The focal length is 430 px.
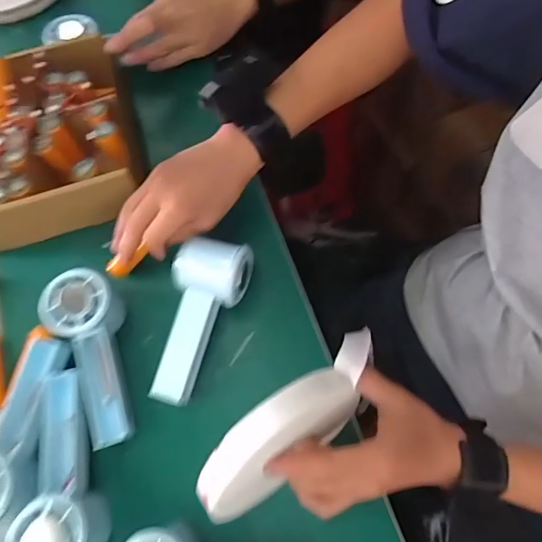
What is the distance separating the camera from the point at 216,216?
40.0cm

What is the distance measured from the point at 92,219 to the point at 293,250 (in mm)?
834

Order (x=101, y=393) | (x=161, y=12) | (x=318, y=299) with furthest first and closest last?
1. (x=318, y=299)
2. (x=161, y=12)
3. (x=101, y=393)

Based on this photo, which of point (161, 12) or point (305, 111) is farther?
point (161, 12)

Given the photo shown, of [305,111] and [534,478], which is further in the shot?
[305,111]

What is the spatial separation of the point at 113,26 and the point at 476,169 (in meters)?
0.635

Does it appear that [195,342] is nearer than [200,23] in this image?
Yes

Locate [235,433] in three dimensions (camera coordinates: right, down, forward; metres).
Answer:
(-0.021, 0.098, 0.260)

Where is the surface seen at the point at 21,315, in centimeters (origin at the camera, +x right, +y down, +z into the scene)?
(-26.2, 4.7, 45.2)

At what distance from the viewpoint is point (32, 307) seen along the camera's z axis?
0.455 metres

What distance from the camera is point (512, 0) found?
29.9cm

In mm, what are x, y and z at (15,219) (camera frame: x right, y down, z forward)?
(-247, -50, 416)

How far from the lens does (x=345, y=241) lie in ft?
4.121

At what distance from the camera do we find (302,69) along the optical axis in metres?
0.397

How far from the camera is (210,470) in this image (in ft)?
0.878

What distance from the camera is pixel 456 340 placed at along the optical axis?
1.407 ft

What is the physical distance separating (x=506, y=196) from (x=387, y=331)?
247 millimetres

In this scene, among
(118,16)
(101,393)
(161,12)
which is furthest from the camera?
(118,16)

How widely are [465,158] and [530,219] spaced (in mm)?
441

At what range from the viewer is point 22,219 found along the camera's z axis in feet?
1.378

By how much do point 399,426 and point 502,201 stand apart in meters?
0.198

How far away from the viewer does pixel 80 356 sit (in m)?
0.378

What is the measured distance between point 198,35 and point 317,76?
195mm
